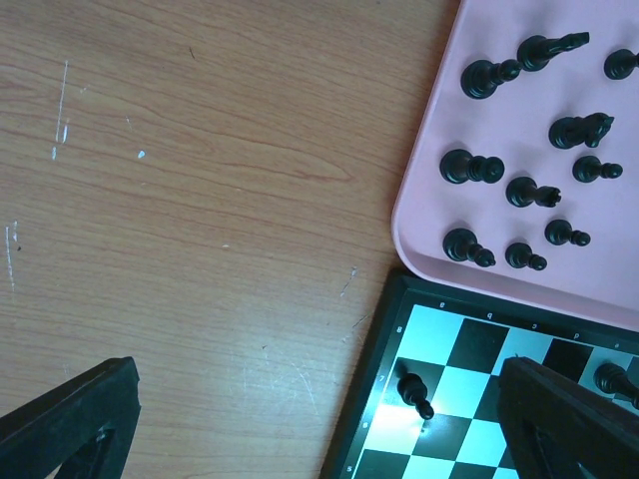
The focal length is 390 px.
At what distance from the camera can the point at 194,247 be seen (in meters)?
0.21

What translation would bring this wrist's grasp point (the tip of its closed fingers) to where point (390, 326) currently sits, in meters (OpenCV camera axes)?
(0.042, 0.014, 0.125)

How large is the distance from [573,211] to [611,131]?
50 mm

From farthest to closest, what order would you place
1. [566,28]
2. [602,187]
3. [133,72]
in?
[602,187], [566,28], [133,72]

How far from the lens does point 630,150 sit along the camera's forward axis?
0.760ft

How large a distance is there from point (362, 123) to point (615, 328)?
0.681ft

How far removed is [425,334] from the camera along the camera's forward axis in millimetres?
224

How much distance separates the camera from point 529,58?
0.668 feet

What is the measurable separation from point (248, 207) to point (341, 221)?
52 millimetres

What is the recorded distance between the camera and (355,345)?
0.24 metres

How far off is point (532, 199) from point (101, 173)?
227mm

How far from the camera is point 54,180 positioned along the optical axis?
19.0cm

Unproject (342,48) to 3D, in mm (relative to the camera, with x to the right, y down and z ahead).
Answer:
(14, -98, 197)

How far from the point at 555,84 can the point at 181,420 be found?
0.949 feet

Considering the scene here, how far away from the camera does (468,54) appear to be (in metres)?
0.20

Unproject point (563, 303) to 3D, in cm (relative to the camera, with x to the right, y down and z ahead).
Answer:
(15.4, 3.9, 24.0)

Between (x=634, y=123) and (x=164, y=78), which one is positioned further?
(x=634, y=123)

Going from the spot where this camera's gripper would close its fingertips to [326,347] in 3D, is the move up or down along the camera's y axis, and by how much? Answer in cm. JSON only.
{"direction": "down", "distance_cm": 2.9}

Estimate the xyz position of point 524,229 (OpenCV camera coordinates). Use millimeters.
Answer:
(126, -8, 233)

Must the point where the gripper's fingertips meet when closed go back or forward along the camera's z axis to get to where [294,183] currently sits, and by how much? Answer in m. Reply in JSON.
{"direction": "forward", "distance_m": 0.114}

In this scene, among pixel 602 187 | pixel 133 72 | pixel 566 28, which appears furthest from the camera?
pixel 602 187

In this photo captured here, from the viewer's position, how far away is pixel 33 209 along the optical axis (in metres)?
0.19

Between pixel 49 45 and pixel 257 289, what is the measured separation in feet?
0.50

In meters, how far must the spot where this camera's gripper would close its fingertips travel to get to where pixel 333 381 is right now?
0.15

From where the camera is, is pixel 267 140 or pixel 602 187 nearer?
pixel 267 140

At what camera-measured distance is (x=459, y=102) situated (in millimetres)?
210
